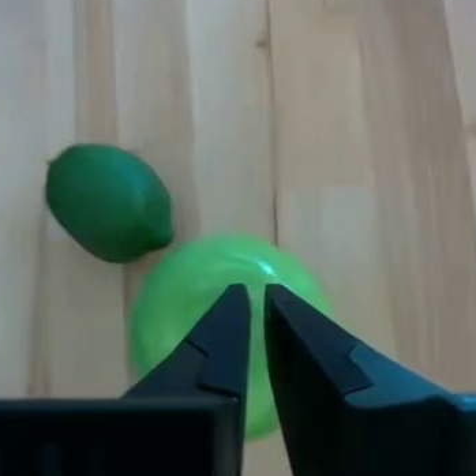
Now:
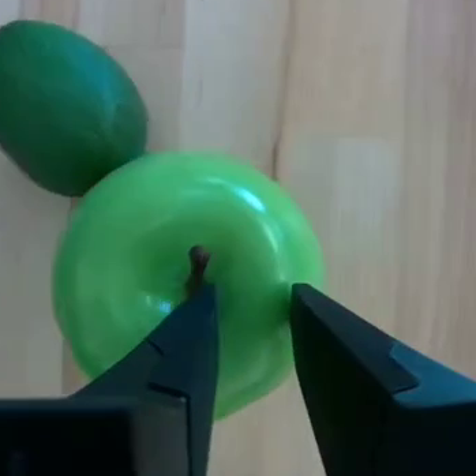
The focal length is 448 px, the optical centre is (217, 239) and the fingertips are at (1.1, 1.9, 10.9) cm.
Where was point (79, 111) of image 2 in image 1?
[121, 202]
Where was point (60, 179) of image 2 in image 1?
[111, 251]
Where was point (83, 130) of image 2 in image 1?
[125, 215]
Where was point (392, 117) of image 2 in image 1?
[364, 168]
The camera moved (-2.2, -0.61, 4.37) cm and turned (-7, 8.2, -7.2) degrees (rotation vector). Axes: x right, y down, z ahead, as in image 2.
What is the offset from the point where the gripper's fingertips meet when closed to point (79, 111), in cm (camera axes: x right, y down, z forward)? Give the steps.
Same point in image 1: (121, 202)
Lens distortion: small
Corrected for the turn = (121, 202) rotated by (7, -8.2, 7.2) degrees = (58, 127)
Parallax in x = 58 - 79 = -21 px
Pixels from centre = 58 - 217 = -159 px
Depth = (focal length · move right - pixels from centre · move ahead) / parallax = (448 · (-2.2) - (-159) · 4.37) / (-21) = (-985.6 - (-694.83)) / (-21) = -290.77 / (-21) = 13.8 cm
Right of the camera = (x - centre x) · depth / focal length = (79 - 217) · 13.8 / 448 = -4.3 cm
Down from the camera = (y - centre y) · depth / focal length = (111 - 239) · 13.8 / 448 = -3.9 cm
From the fingertips = (right, down, depth) - fingertips = (-4.3, -3.9, 13.8) - (1.1, 1.9, 10.9) = (-5.4, -5.8, 2.9) cm
Is that point where the fingertips would close? no
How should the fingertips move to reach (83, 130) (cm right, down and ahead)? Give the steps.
Same point in image 1: (125, 215)
Lens distortion: small
Corrected for the turn = (125, 215) rotated by (7, -8.2, 7.2) degrees = (61, 141)
Parallax in x = 61 - 83 = -22 px
Pixels from centre = 61 - 217 = -156 px
Depth = (focal length · move right - pixels from centre · move ahead) / parallax = (448 · (-2.2) - (-156) · 4.37) / (-22) = (-985.6 - (-681.72)) / (-22) = -303.88 / (-22) = 13.8 cm
Right of the camera = (x - centre x) · depth / focal length = (83 - 217) · 13.8 / 448 = -4.1 cm
Down from the camera = (y - centre y) · depth / focal length = (130 - 239) · 13.8 / 448 = -3.4 cm
From the fingertips = (right, down, depth) - fingertips = (-4.1, -3.4, 13.8) - (1.1, 1.9, 10.9) = (-5.2, -5.3, 2.9) cm
Is that point where the fingertips would close? no
